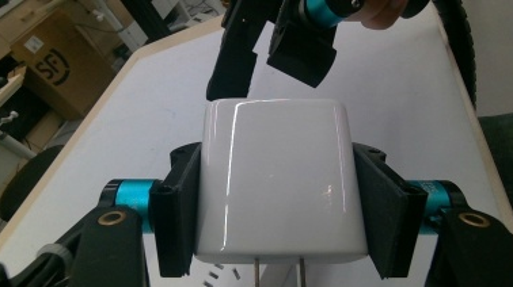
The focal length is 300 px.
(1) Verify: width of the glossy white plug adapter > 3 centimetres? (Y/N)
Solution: Y
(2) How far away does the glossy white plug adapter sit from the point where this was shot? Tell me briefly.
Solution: The depth of the glossy white plug adapter is 8.7 centimetres.
